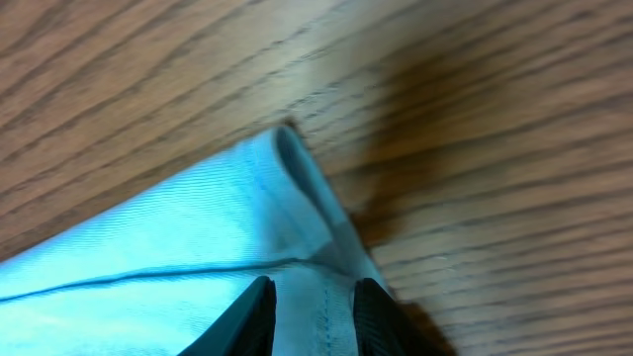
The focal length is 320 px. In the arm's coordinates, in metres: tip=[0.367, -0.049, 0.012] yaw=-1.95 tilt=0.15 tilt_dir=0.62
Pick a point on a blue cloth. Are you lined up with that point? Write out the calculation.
Blue cloth: at (122, 288)
Spot straight below the gripper: (319, 261)
Gap right in the image: about -0.080 m
Gap up in the image: about -0.022 m
Image right, in the arm's axes = (cos(yaw), sin(yaw)) = (cos(-1.95), sin(-1.95)) = (-0.370, -0.929)
Image up, in the arm's axes = (-sin(yaw), cos(yaw)) = (0.929, -0.370)
Move = gap right * image right + gap up * image up = -0.080 * (-0.370, -0.929) + (-0.022) * (0.929, -0.370) = (0.009, 0.082) m
Target = tip + move = (0.367, -0.049) + (0.009, 0.082) = (0.376, 0.033) m
Length of the move = sqrt(0.009^2 + 0.082^2) = 0.082 m
Lined up (within 0.02 m)? 0.082 >= 0.02, so no
